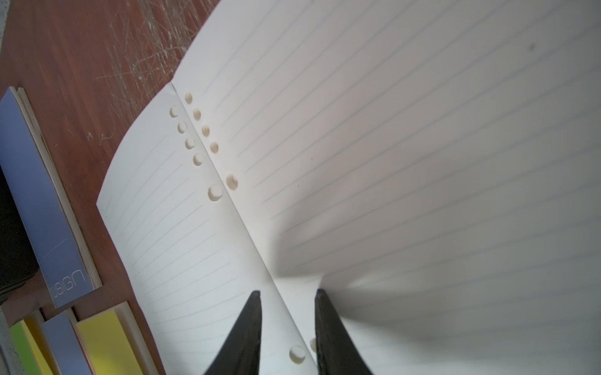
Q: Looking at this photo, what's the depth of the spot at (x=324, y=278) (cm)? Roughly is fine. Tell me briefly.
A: Along the camera's viewing axis, the spot at (x=324, y=278) is 10 centimetres out.
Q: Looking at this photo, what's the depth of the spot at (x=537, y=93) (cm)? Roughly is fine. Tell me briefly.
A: Along the camera's viewing axis, the spot at (x=537, y=93) is 6 centimetres out.
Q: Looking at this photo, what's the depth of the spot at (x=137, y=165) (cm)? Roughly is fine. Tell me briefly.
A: Along the camera's viewing axis, the spot at (x=137, y=165) is 15 centimetres out.
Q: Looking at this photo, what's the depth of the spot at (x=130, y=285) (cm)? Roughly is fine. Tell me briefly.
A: Along the camera's viewing axis, the spot at (x=130, y=285) is 19 centimetres out.
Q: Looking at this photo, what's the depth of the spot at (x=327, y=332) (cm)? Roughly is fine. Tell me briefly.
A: Along the camera's viewing axis, the spot at (x=327, y=332) is 7 centimetres out.
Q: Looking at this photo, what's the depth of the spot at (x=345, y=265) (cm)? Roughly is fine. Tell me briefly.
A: Along the camera's viewing axis, the spot at (x=345, y=265) is 9 centimetres out.
